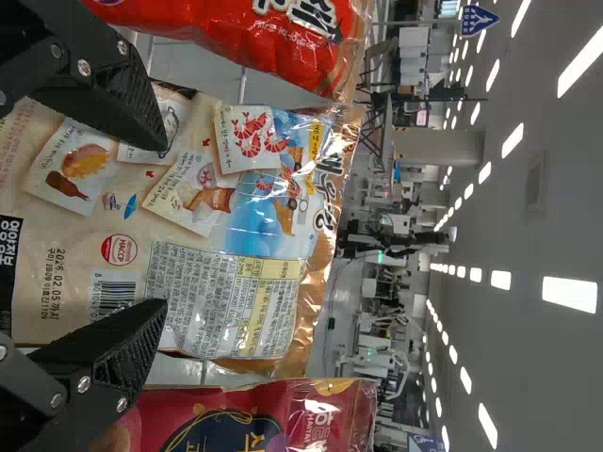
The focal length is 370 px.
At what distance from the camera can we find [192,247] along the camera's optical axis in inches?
6.80

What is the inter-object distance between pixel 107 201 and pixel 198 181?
0.133 feet

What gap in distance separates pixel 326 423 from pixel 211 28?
0.748ft

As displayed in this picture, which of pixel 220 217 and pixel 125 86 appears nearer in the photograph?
pixel 125 86

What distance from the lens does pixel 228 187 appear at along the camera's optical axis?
0.567 feet

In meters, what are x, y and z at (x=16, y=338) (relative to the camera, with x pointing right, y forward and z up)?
(-0.135, 0.172, -0.054)

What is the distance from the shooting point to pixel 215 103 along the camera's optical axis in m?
0.177

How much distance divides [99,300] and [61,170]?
0.062 metres

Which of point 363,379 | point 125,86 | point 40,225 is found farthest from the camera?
point 363,379

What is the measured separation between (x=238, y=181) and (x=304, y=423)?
13.4 centimetres

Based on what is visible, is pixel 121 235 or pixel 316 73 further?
pixel 316 73

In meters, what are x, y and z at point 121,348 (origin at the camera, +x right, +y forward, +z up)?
(-0.059, 0.117, -0.040)

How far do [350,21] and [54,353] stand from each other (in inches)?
8.73

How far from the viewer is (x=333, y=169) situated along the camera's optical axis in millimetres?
195

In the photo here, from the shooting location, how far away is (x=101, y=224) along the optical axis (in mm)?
166

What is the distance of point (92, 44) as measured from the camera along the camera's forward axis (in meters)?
0.108

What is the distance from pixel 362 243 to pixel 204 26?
3935mm

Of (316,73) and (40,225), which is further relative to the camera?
(316,73)

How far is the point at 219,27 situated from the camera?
20.4 centimetres

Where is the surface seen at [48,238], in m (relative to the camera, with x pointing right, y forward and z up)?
(-0.116, 0.165, -0.007)

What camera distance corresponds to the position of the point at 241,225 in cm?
17.6

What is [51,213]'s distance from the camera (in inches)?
6.45

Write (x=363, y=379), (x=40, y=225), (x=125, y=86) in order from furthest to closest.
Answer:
(x=363, y=379) > (x=40, y=225) > (x=125, y=86)
